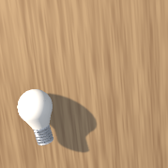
[request] Do you think the bulb at <37, 114> or the spot at <33, 157> is closer to the camera?
[reply] The bulb at <37, 114>
[request] In this picture, how far from the camera is the spot at <70, 4> (inches)? A rough figure will do.
[reply] 8 inches
[request] Please determine how far apart the bulb at <37, 114> and the spot at <144, 100> are. Report lengths in inches. A rough figure will do.
[reply] 3 inches
